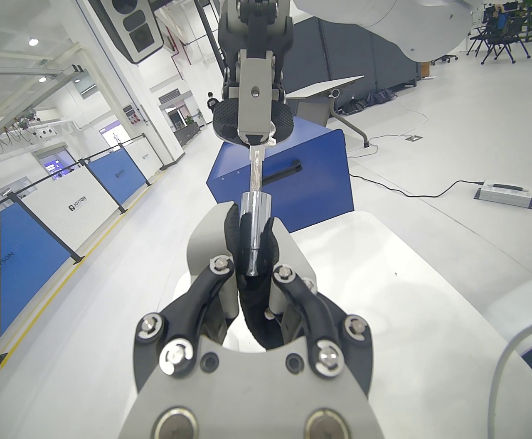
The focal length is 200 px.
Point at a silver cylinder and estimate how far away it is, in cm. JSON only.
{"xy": [255, 203], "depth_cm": 11.8}
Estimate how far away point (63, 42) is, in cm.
404.3
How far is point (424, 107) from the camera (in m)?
2.640
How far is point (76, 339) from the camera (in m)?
1.481
